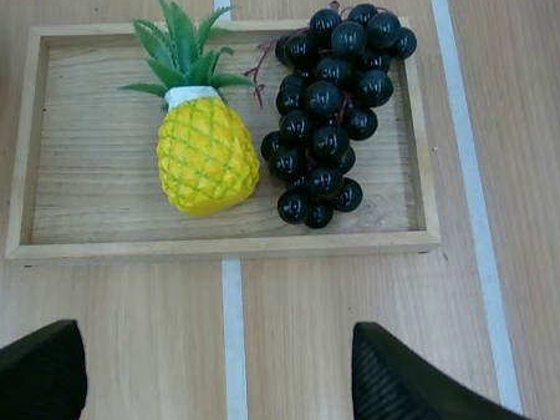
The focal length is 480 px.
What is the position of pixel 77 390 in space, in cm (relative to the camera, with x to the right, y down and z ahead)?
(-4.7, 4.2, 11.2)

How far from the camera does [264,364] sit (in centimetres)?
29.1

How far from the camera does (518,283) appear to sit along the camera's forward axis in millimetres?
310

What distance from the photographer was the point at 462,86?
0.345 m

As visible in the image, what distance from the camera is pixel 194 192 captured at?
0.258m

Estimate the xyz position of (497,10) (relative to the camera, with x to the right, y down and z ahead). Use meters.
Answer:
(0.163, -0.150, 0.363)

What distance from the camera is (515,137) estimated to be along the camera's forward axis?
336 mm

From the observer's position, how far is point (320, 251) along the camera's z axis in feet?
0.973

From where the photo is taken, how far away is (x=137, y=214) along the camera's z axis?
0.997 ft

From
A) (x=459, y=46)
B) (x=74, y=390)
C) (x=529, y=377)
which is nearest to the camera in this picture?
(x=74, y=390)

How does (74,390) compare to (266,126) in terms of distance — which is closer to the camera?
(74,390)

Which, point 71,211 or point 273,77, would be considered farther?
point 273,77

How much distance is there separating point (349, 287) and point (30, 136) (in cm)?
22.3

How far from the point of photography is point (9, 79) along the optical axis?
13.19 inches

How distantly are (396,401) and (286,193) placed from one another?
19.9 centimetres

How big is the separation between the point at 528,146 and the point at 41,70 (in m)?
0.336

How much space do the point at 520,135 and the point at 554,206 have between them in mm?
54

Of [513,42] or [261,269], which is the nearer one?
[261,269]

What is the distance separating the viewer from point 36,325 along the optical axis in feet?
0.959

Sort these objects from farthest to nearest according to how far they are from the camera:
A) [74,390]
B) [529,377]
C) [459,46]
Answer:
[459,46] → [529,377] → [74,390]

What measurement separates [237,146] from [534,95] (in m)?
0.226

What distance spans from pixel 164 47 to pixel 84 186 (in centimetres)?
10.3

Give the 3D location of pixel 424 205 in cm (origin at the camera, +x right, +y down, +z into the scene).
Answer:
(8.9, -0.3, 29.7)
